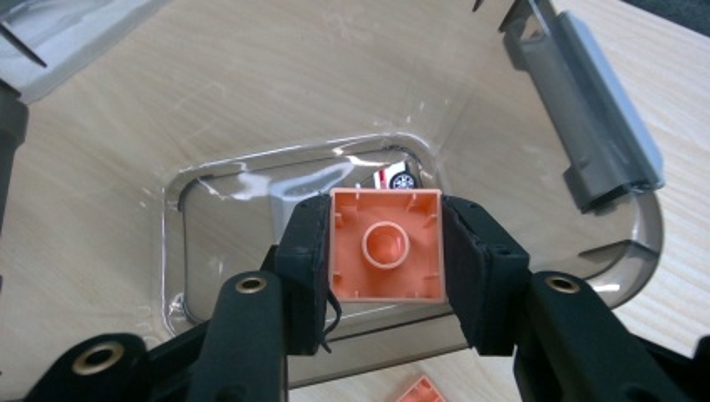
depth reading for the point at [89, 324] (m):
0.221
the point at [560, 74] z-depth (m):
0.148
the point at [138, 57] depth from viewpoint (m):
0.296
deeper of the point at [680, 175] and the point at [630, 290]:
point at [680, 175]
the point at [89, 324] ↔ the point at [690, 131] distance (m):
0.453
